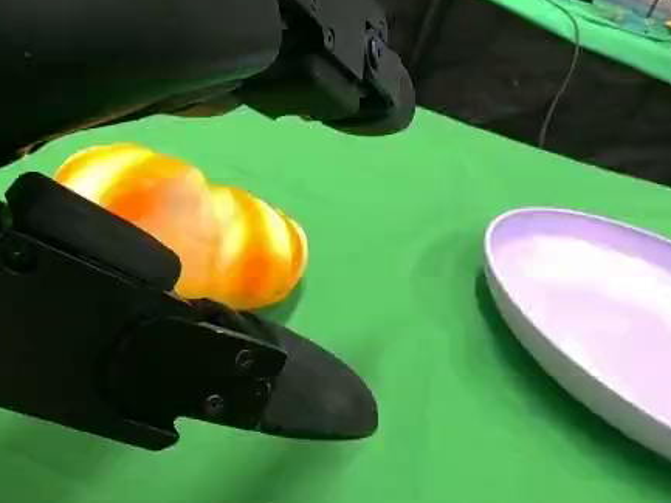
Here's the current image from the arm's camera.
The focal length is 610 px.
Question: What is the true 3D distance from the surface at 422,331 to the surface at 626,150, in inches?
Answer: Around 34.6 inches.

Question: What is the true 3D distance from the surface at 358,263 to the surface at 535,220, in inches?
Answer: Around 4.7 inches.

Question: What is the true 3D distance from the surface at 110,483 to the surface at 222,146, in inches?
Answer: Around 10.4 inches.

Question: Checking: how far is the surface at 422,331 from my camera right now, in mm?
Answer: 278 millimetres.

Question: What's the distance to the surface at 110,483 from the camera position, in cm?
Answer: Its depth is about 17.0 centimetres.

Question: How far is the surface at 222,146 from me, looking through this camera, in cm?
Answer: About 39.8 centimetres from the camera.

